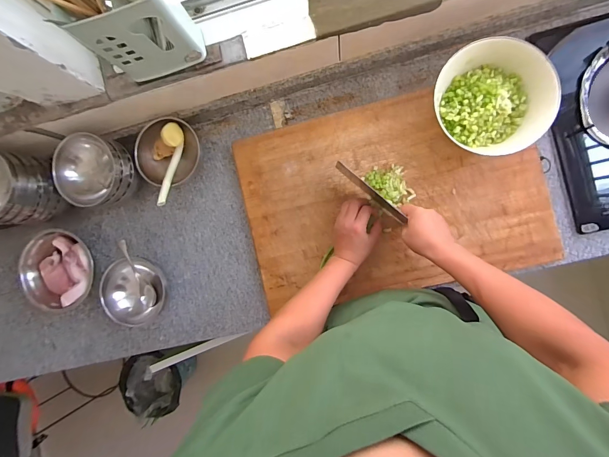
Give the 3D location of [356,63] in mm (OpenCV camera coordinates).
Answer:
(107, -335, 642)

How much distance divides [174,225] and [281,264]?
0.903ft

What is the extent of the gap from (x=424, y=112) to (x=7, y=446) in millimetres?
1765

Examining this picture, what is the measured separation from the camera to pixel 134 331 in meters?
0.781

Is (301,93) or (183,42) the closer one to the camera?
(183,42)

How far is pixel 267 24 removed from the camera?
1.824ft

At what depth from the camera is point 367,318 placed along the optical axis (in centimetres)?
38.3

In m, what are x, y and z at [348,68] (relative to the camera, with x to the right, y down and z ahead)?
(0.091, -0.328, 0.648)

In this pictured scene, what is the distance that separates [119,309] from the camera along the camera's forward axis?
0.697m

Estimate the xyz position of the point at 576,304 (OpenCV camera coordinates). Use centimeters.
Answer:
(115.0, 31.7, 132.6)

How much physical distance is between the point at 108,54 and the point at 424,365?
1.982ft

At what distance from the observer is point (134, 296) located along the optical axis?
733mm

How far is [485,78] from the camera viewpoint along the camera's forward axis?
22.81 inches

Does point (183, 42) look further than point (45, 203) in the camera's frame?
No

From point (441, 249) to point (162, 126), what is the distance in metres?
0.612

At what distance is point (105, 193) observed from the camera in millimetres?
664

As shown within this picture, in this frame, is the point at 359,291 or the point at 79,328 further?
the point at 79,328

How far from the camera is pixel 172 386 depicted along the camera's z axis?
4.632 ft

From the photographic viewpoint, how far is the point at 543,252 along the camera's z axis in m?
0.610

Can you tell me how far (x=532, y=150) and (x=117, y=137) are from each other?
86.8 centimetres

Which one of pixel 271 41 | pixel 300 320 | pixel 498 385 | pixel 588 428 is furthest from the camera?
pixel 271 41

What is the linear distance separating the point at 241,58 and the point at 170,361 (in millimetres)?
716

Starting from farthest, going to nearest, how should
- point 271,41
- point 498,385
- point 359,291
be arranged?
point 359,291 > point 271,41 > point 498,385
